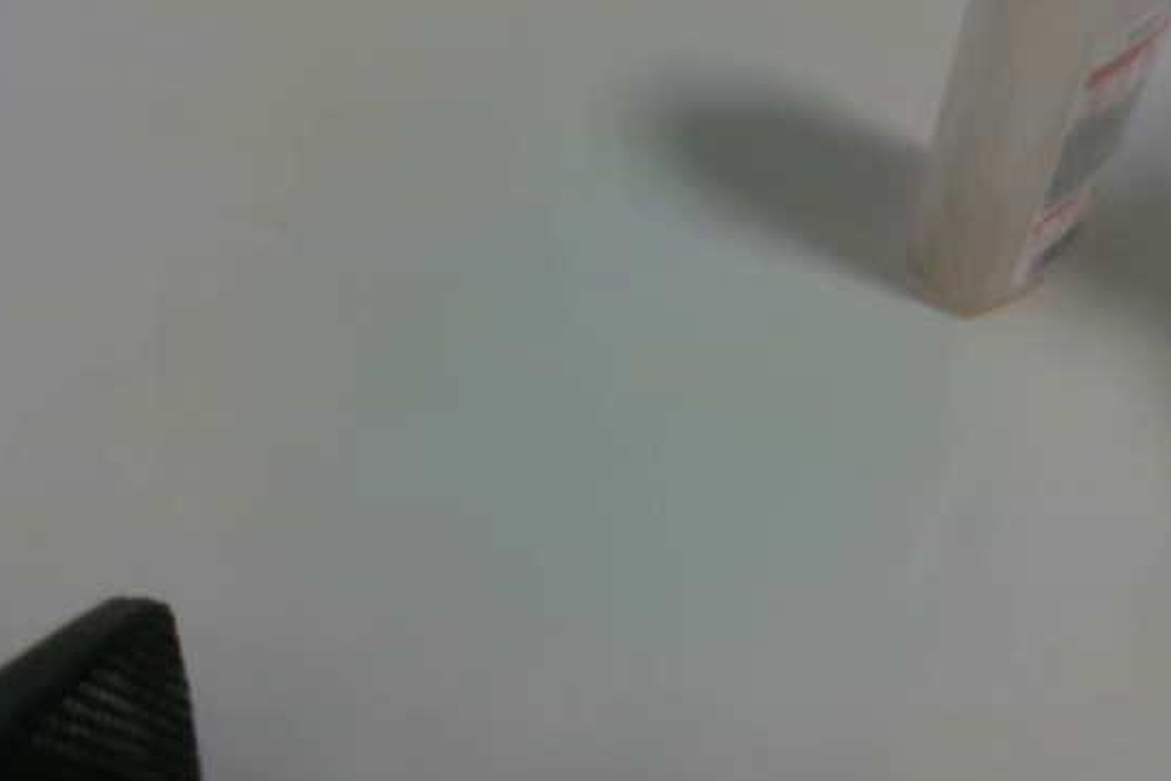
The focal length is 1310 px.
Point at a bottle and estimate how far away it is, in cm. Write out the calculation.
Position in the image: (1051, 100)
Opposite edges: (960, 34), (1131, 111)
Apparent size = sqrt((1131 - 960)**2 + (111 - 34)**2) = 188 px
True size ~ 5.3 cm
Depth = focal length * true size / apparent size = 1310 * 5.3 / 188 = 36.9 cm
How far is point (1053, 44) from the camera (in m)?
0.331
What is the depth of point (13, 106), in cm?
47.1
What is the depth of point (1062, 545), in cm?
36.0
